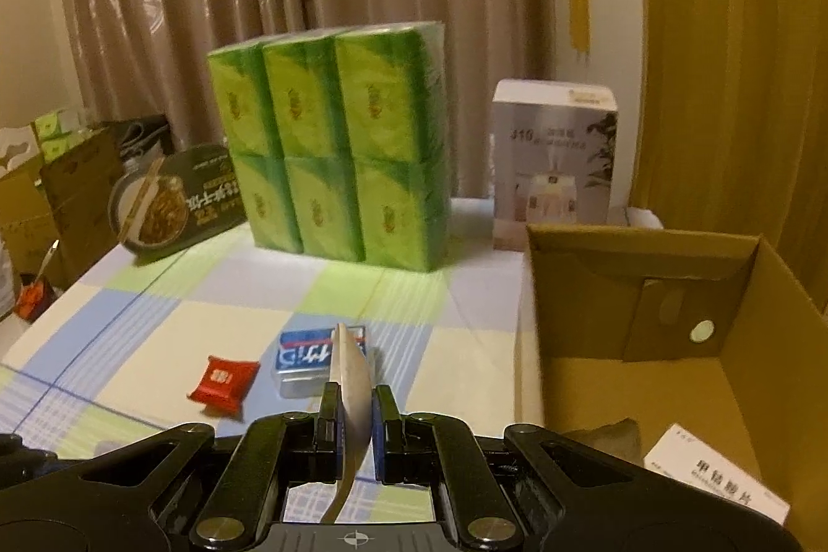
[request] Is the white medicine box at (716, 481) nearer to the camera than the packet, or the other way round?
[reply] white medicine box
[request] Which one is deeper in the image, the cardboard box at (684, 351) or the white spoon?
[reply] cardboard box
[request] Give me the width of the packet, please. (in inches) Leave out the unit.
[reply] 1.7
